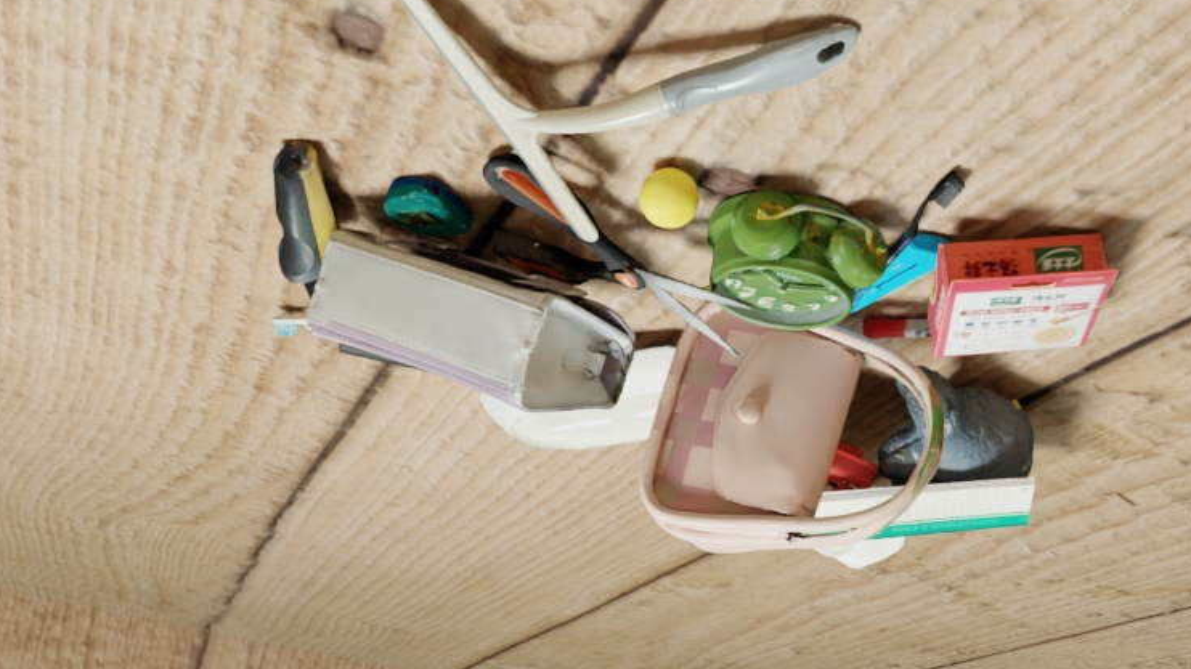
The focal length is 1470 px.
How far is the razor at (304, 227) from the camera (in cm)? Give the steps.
Edges: (300, 140), (310, 297)
True size across the line of sight ≈ 11.6 cm
Size in the image = sqrt((310 - 300)^2 + (297 - 140)^2) = 157 px
Distance from the camera = focal length * true size / size in the image = 1470 * 11.6 / 157 = 108.6 cm
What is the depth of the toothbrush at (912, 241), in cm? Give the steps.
Edges: (961, 169), (854, 312)
True size across the line of sight ≈ 12.4 cm
Size in the image = sqrt((961 - 854)^2 + (312 - 169)^2) = 179 px
Distance from the camera = focal length * true size / size in the image = 1470 * 12.4 / 179 = 101.8 cm
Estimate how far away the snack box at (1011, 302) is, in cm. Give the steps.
Edges: (930, 297), (1112, 285)
True size across the line of sight ≈ 12.7 cm
Size in the image = sqrt((1112 - 930)^2 + (297 - 285)^2) = 182 px
Distance from the camera = focal length * true size / size in the image = 1470 * 12.7 / 182 = 102.6 cm
